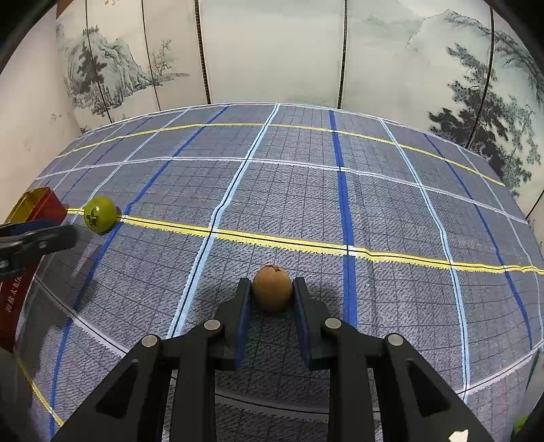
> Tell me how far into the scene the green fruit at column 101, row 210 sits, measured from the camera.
That's 5.8 inches.
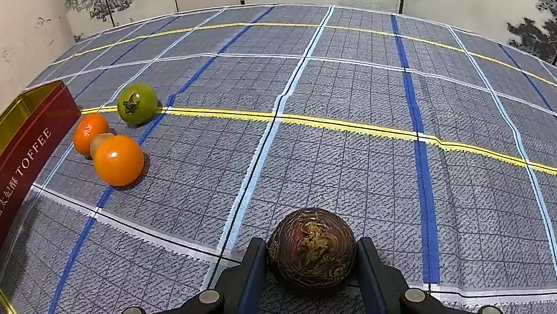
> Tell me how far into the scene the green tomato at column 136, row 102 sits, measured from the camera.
That's 6.9 inches.
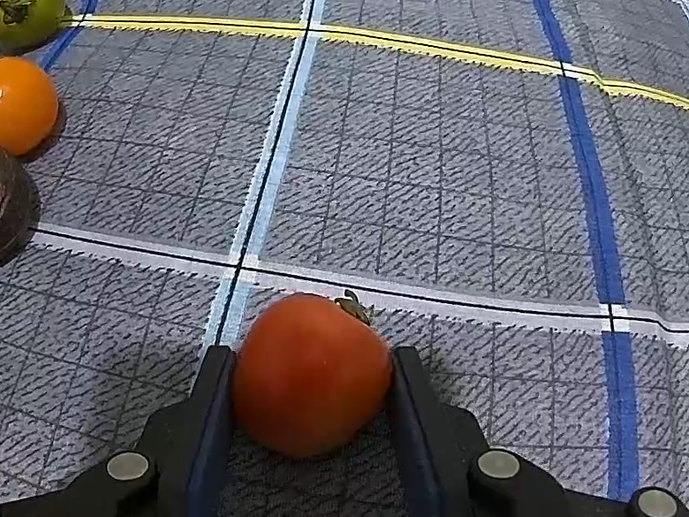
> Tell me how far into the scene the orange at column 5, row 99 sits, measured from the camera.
That's 6.0 inches.
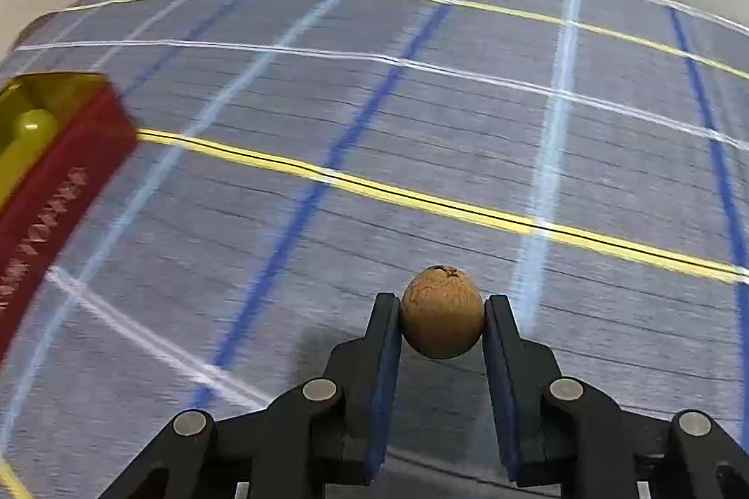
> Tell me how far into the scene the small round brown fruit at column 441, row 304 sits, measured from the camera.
That's 4.3 inches.
